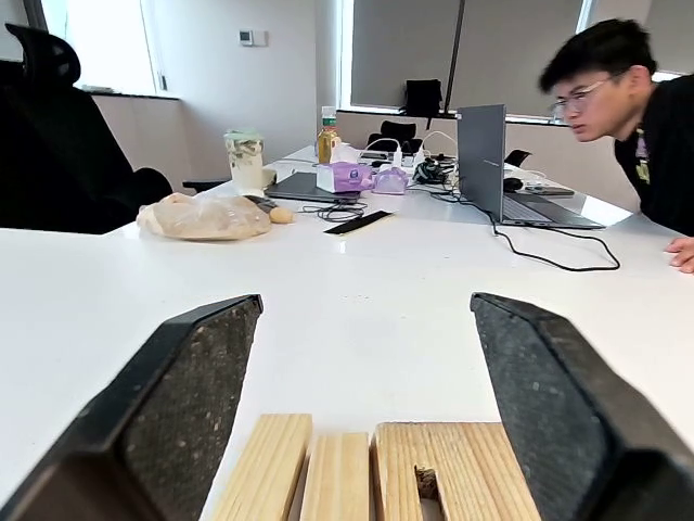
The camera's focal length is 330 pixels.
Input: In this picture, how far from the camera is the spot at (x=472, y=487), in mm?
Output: 179
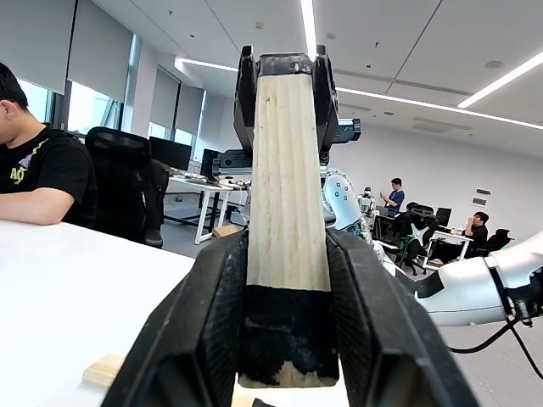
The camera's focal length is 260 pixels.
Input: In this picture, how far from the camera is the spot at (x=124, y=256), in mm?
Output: 693
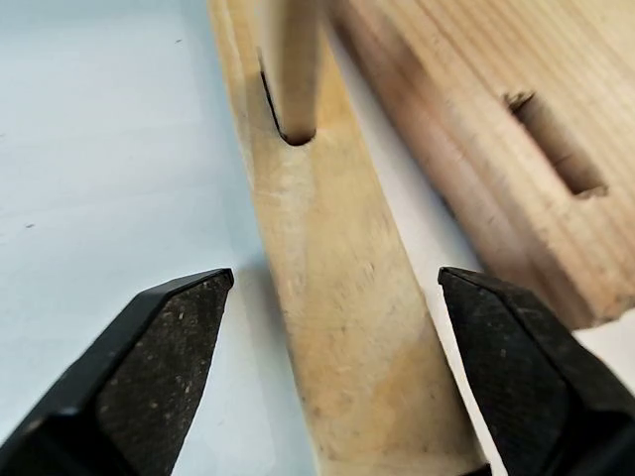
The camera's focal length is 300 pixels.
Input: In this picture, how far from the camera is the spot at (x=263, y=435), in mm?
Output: 94
